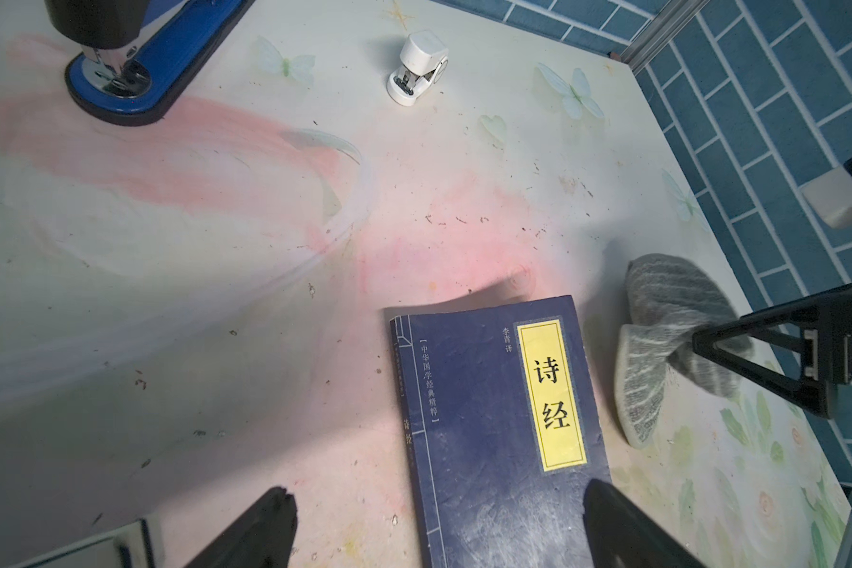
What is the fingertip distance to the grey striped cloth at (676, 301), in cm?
About 27.5 centimetres

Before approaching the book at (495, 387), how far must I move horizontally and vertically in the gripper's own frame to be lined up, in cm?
Right 3.6 centimetres, down 4.9 centimetres

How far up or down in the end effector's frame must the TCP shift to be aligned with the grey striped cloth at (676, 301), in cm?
Down 3.2 centimetres

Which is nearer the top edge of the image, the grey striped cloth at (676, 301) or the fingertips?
The grey striped cloth at (676, 301)

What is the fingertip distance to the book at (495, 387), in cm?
About 11.7 centimetres

